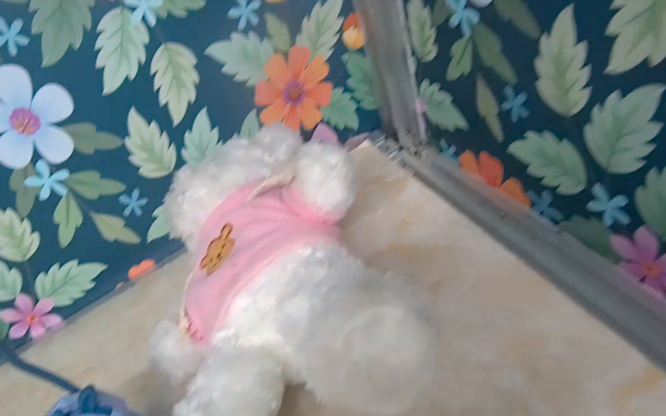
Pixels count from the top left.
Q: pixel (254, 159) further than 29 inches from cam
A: No
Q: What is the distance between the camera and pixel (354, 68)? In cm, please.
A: Roughly 52.4 centimetres.
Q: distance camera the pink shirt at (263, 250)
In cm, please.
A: It's roughly 29.7 centimetres from the lens.
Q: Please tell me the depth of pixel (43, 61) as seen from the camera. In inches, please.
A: I'd estimate 15.0 inches.
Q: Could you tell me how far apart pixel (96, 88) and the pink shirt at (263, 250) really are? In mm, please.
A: Estimated: 245 millimetres.
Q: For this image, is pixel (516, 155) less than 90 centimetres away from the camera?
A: Yes
